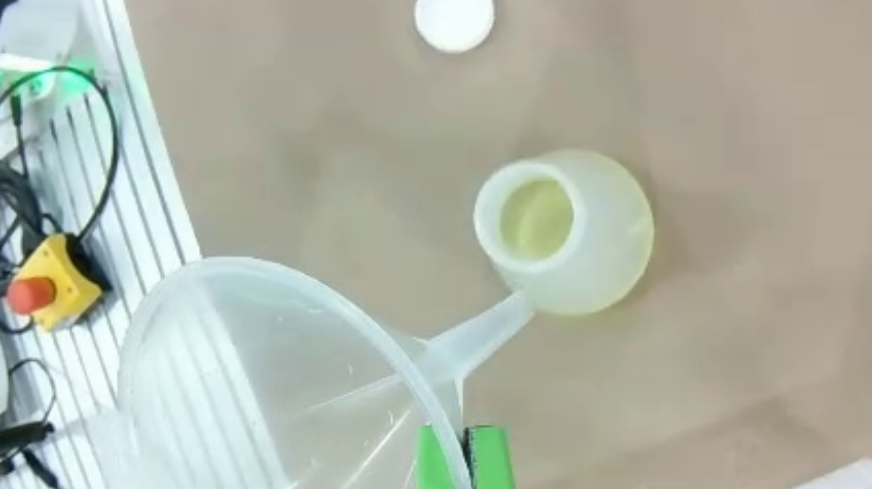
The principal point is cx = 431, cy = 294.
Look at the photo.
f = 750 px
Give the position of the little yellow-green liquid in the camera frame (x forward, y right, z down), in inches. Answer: (12.6, 1.8, -1.3)
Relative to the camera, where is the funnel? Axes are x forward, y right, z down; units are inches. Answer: (6.7, -1.5, 1.1)
